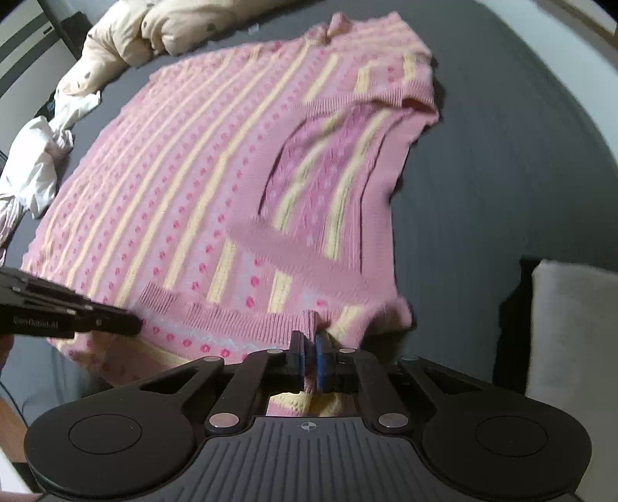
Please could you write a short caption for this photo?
Gripper handling a striped knit garment
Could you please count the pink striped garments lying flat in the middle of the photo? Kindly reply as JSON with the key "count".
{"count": 1}
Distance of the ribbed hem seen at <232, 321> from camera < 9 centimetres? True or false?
false
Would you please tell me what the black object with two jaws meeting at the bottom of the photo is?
It is a robotic gripper.
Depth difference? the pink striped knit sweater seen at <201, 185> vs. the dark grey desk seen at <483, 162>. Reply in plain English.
5.7 centimetres, approximately.
